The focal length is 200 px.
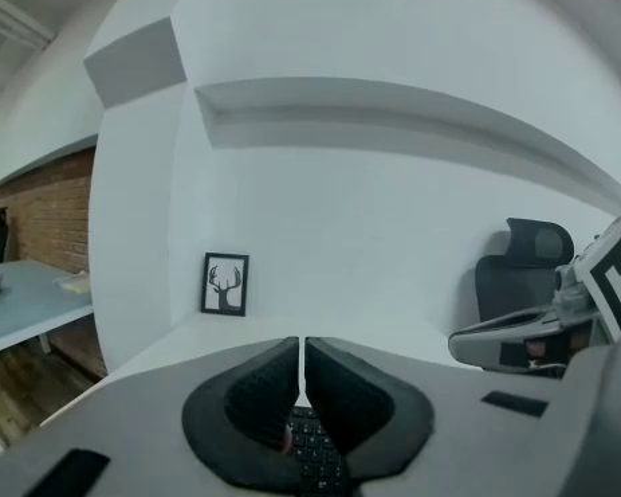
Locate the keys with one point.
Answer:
[314,449]

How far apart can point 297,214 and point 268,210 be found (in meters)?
0.093

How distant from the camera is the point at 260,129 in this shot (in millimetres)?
614

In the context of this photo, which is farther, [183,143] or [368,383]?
[183,143]

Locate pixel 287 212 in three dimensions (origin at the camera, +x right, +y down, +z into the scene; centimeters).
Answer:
(-7.3, -11.5, 64.0)

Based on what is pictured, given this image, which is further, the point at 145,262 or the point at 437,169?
the point at 437,169

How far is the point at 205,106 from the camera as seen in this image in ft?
1.743

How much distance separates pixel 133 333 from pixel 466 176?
1261 millimetres

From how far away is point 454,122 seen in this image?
57.6cm

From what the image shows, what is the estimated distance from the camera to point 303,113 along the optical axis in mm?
605

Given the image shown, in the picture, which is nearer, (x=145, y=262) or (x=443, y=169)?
(x=145, y=262)

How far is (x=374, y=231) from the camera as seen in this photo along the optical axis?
2.096ft

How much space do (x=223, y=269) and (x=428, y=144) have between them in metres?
0.824

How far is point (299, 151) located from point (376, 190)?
28.1 centimetres

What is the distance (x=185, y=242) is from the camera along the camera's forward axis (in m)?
0.541

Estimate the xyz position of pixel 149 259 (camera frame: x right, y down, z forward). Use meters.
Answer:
(-0.449, 0.037, 0.474)

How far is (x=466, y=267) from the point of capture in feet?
2.102

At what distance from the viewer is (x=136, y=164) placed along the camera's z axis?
1.475 ft
